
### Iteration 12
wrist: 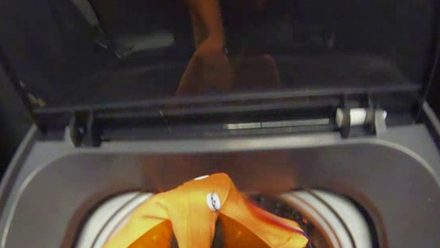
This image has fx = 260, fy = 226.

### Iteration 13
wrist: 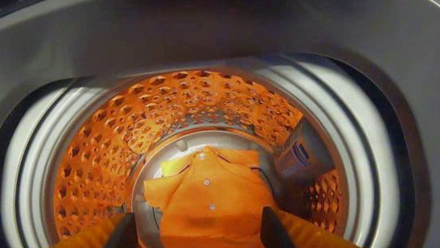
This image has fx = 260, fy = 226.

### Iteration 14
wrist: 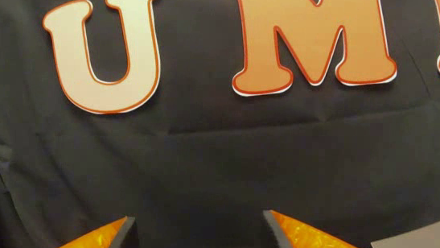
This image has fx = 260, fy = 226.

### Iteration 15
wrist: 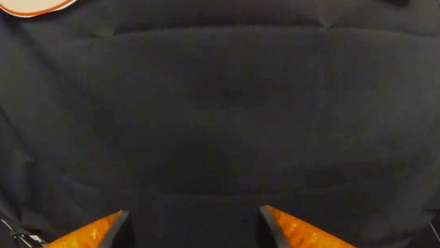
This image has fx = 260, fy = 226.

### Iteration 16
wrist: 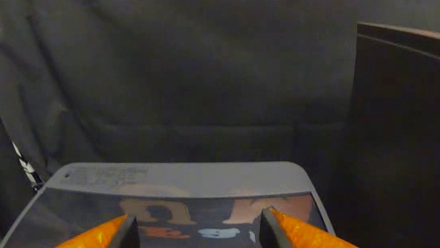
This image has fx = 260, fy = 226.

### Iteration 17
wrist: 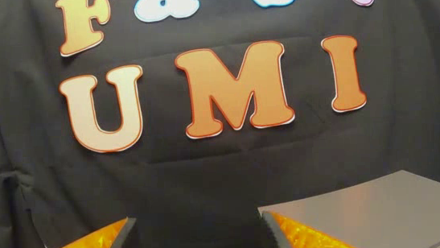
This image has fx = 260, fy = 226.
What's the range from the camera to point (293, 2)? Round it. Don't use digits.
Forty-six centimetres.

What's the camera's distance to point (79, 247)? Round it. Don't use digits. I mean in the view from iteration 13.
Ten centimetres.

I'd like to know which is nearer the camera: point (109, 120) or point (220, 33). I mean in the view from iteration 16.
Point (220, 33).

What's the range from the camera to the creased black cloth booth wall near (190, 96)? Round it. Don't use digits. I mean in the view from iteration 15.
Forty centimetres.

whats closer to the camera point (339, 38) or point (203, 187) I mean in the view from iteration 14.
Point (339, 38).

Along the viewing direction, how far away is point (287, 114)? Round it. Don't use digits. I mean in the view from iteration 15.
Forty-two centimetres.

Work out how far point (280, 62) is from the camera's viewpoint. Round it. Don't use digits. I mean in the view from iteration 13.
Fifteen centimetres.

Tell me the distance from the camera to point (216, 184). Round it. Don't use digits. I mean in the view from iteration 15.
Forty-eight centimetres.

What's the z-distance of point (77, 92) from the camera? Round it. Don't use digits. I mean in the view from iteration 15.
Thirty-nine centimetres.

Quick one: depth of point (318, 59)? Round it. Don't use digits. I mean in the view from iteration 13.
Fifteen centimetres.

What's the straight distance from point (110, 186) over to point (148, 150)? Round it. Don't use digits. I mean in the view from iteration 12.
Eight centimetres.

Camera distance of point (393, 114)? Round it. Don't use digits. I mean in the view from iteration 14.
Forty-nine centimetres.

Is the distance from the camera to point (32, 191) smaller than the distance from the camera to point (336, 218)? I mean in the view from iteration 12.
Yes.

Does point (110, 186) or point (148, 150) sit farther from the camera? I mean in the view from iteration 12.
Point (110, 186).

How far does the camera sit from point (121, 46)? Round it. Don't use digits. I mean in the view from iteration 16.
Forty-two centimetres.

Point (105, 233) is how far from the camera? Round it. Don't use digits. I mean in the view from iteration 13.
Twelve centimetres.

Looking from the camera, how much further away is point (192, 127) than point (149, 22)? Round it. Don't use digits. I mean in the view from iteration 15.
Nine centimetres.

